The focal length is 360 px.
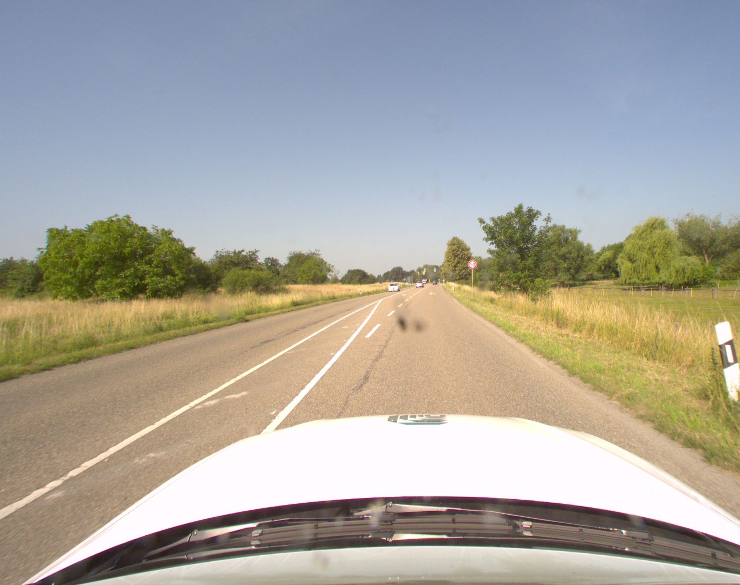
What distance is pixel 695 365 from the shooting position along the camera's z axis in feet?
17.8

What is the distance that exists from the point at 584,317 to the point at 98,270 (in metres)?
32.6

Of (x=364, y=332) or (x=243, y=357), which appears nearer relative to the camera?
(x=243, y=357)

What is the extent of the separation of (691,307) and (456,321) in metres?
32.6

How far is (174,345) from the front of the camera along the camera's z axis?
33.4 feet

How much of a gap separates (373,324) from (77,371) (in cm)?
799

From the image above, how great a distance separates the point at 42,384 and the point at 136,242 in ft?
87.5

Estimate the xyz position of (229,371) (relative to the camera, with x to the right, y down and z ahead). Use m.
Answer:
(-2.49, 1.39, 6.89)

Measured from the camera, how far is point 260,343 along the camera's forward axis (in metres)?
9.87

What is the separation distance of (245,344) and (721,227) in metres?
98.6

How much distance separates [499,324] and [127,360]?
9793 mm

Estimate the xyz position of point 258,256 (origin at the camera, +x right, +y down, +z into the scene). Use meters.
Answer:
(-22.51, -7.39, 77.10)

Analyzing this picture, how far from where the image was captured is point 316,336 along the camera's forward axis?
10.8 meters

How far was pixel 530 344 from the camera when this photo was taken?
7725 millimetres

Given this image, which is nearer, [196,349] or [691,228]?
[196,349]

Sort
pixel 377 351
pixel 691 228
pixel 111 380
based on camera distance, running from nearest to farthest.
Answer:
pixel 111 380, pixel 377 351, pixel 691 228

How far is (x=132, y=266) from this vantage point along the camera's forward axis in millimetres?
30597

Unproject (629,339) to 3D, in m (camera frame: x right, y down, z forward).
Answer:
(5.88, 1.05, 7.44)

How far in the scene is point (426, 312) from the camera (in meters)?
17.6

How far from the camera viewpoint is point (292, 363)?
23.6 feet

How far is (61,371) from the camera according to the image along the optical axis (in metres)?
7.48

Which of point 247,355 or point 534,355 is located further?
point 247,355

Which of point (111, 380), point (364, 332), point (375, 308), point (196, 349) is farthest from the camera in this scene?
point (375, 308)
